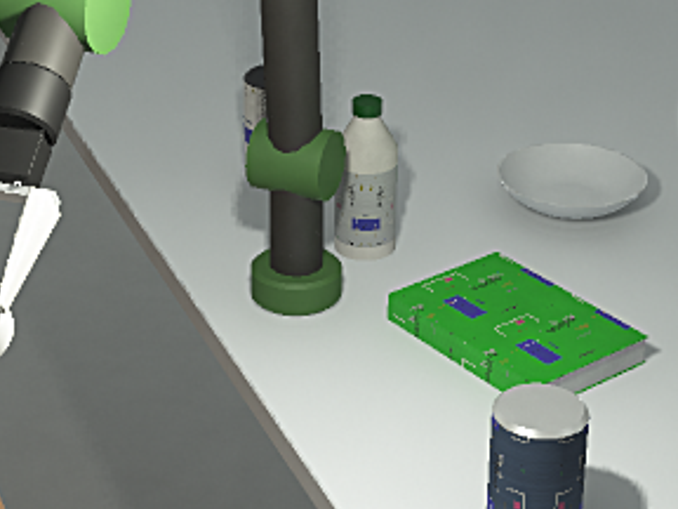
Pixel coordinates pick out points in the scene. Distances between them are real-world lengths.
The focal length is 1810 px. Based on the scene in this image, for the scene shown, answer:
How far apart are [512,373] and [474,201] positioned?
0.383 metres

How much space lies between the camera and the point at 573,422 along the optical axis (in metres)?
1.377

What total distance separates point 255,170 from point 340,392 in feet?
0.732

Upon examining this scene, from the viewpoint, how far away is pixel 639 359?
5.435 ft

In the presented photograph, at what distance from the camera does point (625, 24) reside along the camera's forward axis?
240.7cm

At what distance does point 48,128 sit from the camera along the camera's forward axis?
4.031 feet

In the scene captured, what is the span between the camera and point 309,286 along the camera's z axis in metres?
1.713

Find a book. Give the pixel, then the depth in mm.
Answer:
[516,326], 1662 mm

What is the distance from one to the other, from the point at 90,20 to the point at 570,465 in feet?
1.613

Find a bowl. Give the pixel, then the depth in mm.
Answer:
[570,177], 1984 mm

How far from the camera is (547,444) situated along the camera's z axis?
136.8 cm

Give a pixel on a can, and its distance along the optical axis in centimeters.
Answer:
(537, 465), 137.7 centimeters

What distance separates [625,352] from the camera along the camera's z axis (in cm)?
163.9

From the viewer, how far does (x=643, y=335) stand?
1650 millimetres

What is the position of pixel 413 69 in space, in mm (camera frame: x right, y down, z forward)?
(93, -232, 2265)

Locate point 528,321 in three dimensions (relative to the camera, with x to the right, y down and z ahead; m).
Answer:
(0.173, 0.061, 1.670)
